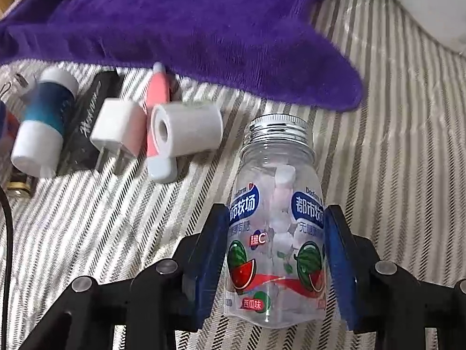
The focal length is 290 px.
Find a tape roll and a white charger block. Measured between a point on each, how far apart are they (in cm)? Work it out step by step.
Tape roll: at (183, 129), depth ≈ 14.0 cm
White charger block: at (120, 123), depth ≈ 14.8 cm
Gap across the image ≈ 4.2 cm
Depth gap = 14.8 - 14.0 = 0.8 cm
Distance = √(gap across the image² + depth gap²) = √(4.2² + 0.8²) = 4.3 cm
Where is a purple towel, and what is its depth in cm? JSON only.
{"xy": [219, 4], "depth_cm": 23.2}
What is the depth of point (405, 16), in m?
0.235
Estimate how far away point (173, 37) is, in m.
0.165
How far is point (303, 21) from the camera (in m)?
0.176
